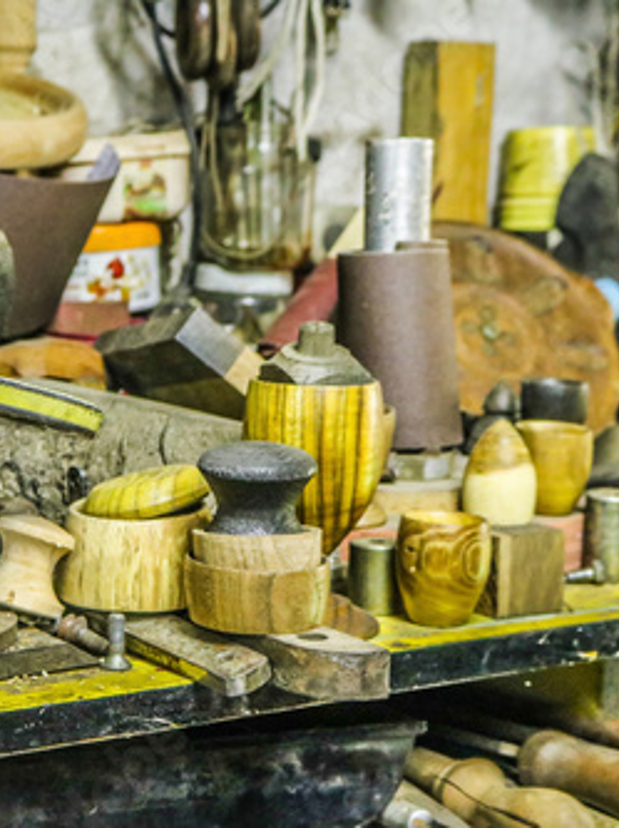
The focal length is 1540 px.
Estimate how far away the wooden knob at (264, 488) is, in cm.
164.5
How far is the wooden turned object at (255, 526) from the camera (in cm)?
164.1
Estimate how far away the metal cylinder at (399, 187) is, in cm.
232.4
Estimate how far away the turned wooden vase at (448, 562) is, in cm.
186.9
